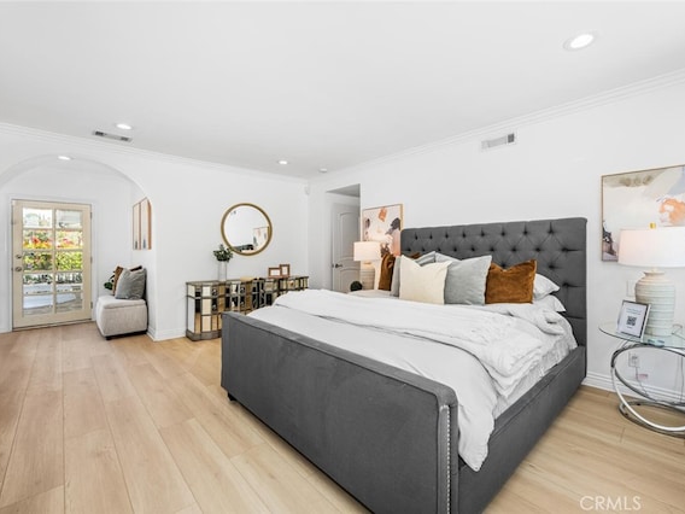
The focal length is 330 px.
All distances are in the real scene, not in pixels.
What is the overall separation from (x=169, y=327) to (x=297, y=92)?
3399mm

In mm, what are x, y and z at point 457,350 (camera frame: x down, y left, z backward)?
(430, -534, -1493)

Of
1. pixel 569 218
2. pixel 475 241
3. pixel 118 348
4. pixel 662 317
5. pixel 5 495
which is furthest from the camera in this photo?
pixel 118 348

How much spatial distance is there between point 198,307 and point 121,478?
2.73 m

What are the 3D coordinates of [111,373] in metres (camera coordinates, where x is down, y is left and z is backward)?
(1.07, 2.12, -3.12)

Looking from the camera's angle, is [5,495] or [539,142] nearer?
[5,495]

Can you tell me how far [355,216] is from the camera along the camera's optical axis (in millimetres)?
5952

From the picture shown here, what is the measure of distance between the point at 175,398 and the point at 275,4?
2.67 metres

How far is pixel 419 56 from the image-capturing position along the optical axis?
206cm

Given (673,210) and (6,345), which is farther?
(6,345)

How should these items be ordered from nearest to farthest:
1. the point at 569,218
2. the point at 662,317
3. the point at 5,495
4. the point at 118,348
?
the point at 5,495 → the point at 662,317 → the point at 569,218 → the point at 118,348

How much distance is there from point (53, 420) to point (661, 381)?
4252mm

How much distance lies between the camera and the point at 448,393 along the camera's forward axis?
3.70 feet

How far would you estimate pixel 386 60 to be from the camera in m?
2.12

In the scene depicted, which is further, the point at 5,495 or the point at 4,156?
the point at 4,156

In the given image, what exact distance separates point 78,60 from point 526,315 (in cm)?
333

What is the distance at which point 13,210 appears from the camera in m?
4.90

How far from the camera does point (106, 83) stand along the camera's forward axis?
8.11 ft

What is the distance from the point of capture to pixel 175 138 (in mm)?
3622

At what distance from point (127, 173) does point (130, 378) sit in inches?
94.6

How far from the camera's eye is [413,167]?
397cm

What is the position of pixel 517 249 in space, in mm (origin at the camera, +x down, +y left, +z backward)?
(-72, -1591, -2904)

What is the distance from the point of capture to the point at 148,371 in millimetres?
3164
